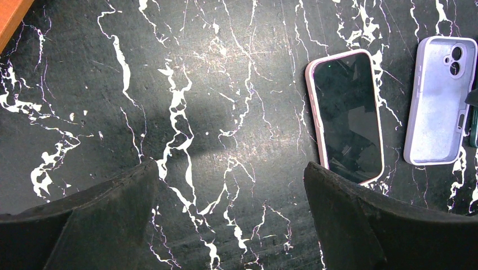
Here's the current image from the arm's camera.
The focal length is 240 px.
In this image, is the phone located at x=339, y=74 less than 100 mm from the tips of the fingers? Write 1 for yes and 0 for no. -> 0
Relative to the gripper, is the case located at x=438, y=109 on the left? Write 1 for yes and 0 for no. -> 0
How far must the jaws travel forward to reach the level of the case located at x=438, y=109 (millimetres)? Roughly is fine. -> 137
